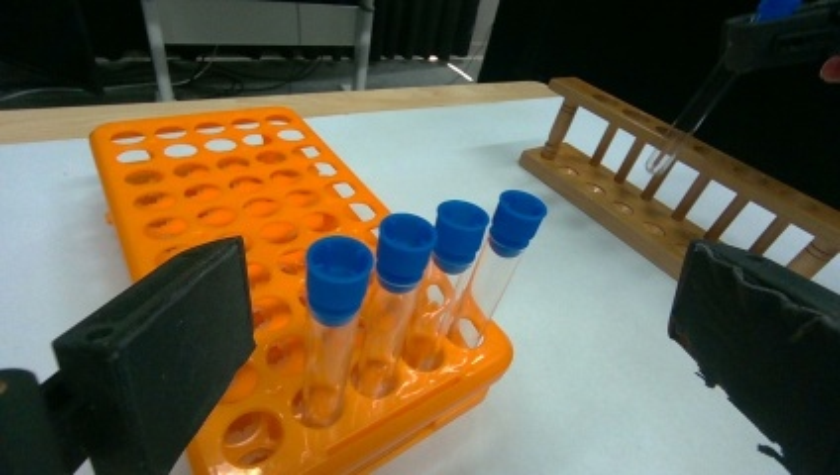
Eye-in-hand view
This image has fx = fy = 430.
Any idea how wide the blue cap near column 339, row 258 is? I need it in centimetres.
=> 1.4 centimetres
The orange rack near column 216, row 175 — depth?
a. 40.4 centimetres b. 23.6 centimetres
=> b.
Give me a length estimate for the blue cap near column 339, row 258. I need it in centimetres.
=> 2.3 centimetres
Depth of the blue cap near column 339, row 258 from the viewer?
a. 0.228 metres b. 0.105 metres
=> b.
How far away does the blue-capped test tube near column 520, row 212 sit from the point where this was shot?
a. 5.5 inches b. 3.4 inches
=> a.
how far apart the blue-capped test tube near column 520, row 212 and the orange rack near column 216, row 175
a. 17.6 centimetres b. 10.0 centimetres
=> a.
